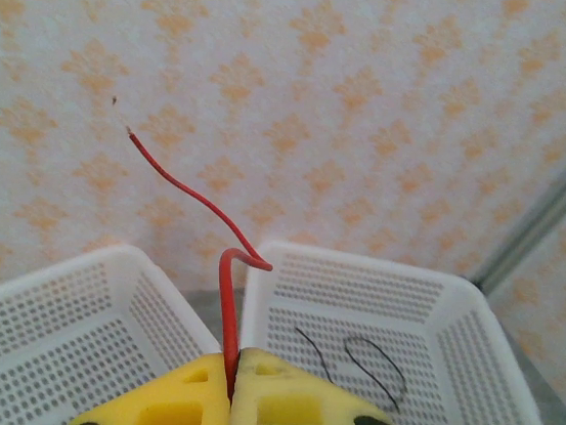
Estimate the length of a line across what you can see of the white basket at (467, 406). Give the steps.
Real span ≈ 35.4 cm
Edge pixels: (242, 322), (524, 381)
Span in pixels = sqrt((524 - 242)^2 + (381 - 322)^2) = 288 px
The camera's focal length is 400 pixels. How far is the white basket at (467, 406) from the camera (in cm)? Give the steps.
Distance = focal length * real span / span in pixels = 400 * 35.4 / 288 = 49.2 cm
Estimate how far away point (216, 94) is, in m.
0.428
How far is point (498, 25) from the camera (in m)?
0.437
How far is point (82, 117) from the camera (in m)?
0.415
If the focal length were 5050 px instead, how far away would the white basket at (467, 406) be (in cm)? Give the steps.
Distance = focal length * real span / span in pixels = 5050 * 35.4 / 288 = 620.7 cm
